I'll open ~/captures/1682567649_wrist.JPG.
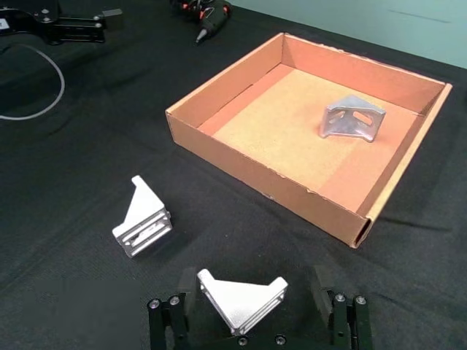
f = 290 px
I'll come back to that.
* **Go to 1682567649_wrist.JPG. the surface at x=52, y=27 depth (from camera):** 26.3cm.
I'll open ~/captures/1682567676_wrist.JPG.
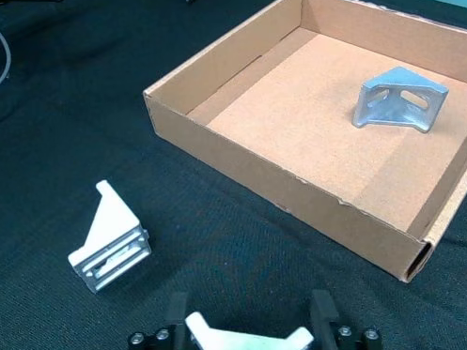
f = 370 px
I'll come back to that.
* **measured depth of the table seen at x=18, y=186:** 25.7cm.
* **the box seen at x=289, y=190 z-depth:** 21.4cm.
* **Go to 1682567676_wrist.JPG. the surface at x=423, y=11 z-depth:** 38.5cm.
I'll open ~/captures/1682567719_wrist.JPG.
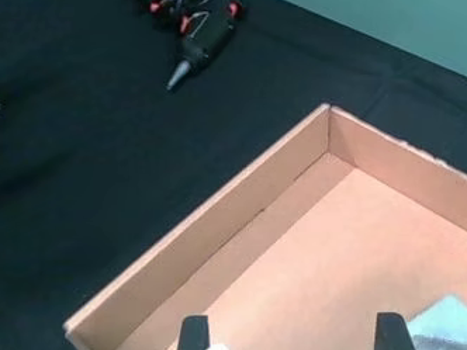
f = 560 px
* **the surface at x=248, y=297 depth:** 30.7cm.
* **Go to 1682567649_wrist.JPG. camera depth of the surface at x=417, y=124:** 30.0cm.
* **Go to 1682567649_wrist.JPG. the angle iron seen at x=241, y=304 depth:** 16.3cm.
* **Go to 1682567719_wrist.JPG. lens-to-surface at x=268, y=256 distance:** 32.3cm.
